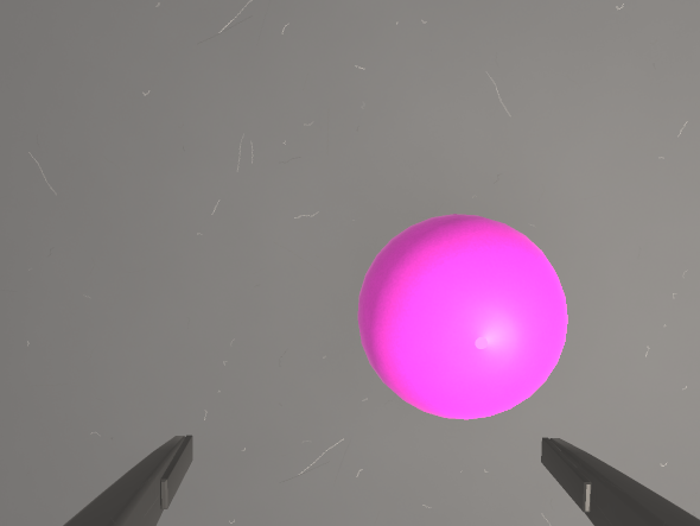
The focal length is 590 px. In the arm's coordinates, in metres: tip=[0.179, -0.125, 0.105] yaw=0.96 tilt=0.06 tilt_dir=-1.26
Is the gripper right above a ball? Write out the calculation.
Ball: pixel (462, 316)
Spot straight below the gripper: (357, 333)
Offset right in the picture ≈ 0.027 m
Offset up in the picture ≈ 0.023 m
Picture right, in the arm's axes = (cos(yaw), sin(yaw)) = (cos(0.96), sin(0.96)) = (0.574, 0.819)
Picture up, in the arm's axes = (-sin(yaw), cos(yaw)) = (-0.819, 0.574)
Move = offset right · picture right + offset up · picture up = 0.027 · (0.574, 0.819) + 0.023 · (-0.819, 0.574) = (-0.003, 0.035) m
Target = tip + move = (0.179, -0.125) + (-0.003, 0.035) = (0.176, -0.090) m
Length of the move = √((-0.003)² + 0.035²) = 0.035 m
Lined up (within 0.02 m)? 0.035 ≥ 0.02, so no
